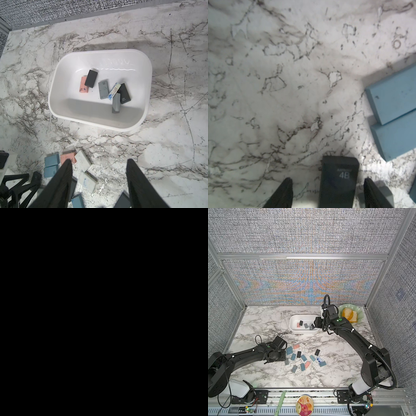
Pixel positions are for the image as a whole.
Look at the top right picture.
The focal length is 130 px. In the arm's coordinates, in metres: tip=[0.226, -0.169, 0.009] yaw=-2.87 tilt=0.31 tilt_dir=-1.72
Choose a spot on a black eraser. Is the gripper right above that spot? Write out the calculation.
Black eraser: pixel (337, 194)
Going straight down, the gripper lands at: (326, 184)
Gap right in the picture ≈ 0.006 m
Gap up in the picture ≈ -0.001 m
Picture right, in the arm's axes = (cos(yaw), sin(yaw)) = (cos(-2.87), sin(-2.87)) = (-0.963, -0.268)
Picture up, in the arm's axes = (-sin(yaw), cos(yaw)) = (0.268, -0.963)
Move = gap right × picture right + gap up × picture up = 0.006 × (-0.963, -0.268) + (-0.001) × (0.268, -0.963) = (-0.006, -0.001) m
Target = tip + move = (0.226, -0.169) + (-0.006, -0.001) = (0.220, -0.170) m
Distance to move = √((-0.006)² + (-0.001)²) = 0.006 m
Lined up (within 0.02 m)? 0.006 < 0.02, so yes
